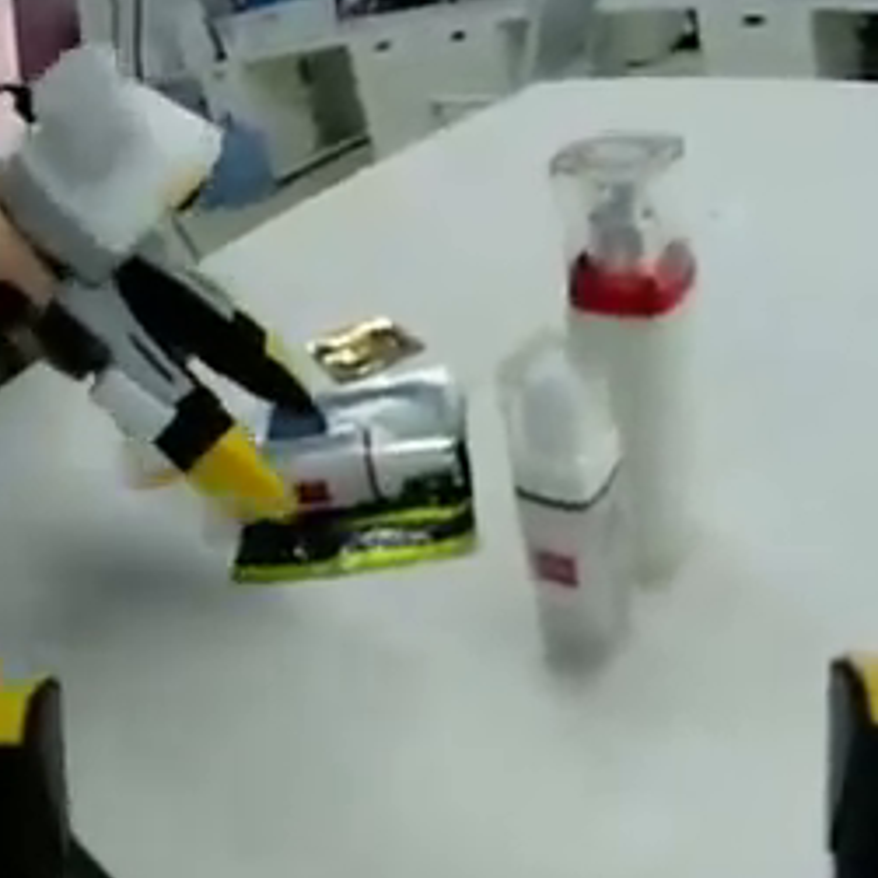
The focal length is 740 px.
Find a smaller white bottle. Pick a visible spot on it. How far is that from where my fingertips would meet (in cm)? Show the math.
Where the fingertips would meet: pixel (505, 652), depth ≈ 12.8 cm
Smaller white bottle: pixel (564, 445), depth ≈ 20.5 cm
Ahead = object depth - fingertip depth = 20.5 - 12.8 = 7.7 cm
Right of the fingertips ≈ 2.3 cm
Down from the fingertips ≈ -2.9 cm
Total distance = sqrt(ahead^2 + right^2 + down^2) = sqrt(7.7^2 + 2.3^2 + (-2.9)^2) = 8.5 cm
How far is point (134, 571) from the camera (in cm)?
33.8
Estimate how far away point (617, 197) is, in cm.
21.7
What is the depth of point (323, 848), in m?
0.20
